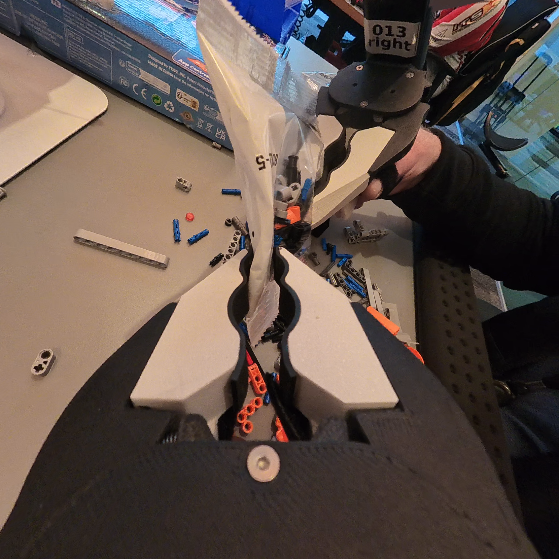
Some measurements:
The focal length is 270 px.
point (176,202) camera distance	26.0 cm
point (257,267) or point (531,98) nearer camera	point (257,267)
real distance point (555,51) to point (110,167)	451.3 cm
